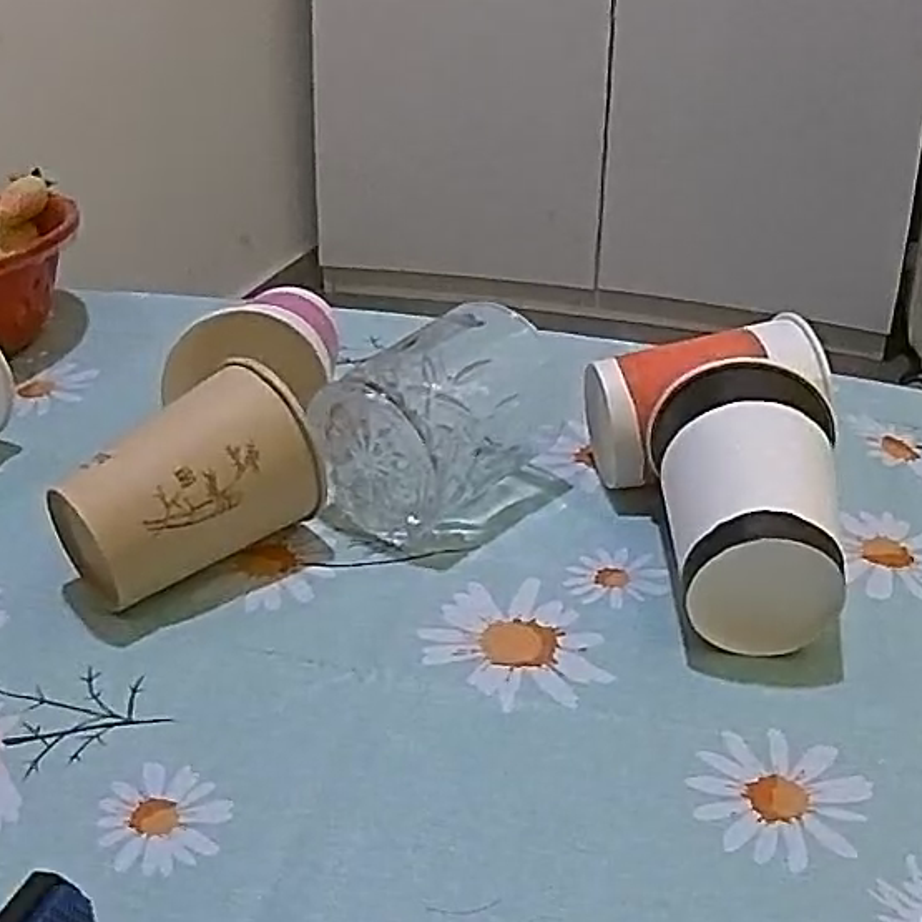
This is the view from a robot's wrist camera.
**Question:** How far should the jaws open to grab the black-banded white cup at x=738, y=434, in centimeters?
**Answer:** 5.8

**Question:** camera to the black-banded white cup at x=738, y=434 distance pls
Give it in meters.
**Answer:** 0.343

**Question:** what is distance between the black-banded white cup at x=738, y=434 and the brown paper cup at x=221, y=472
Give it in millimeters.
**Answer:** 180

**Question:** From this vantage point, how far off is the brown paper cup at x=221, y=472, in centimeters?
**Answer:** 34.5

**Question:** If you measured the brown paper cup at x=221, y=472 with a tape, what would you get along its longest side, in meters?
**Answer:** 0.096

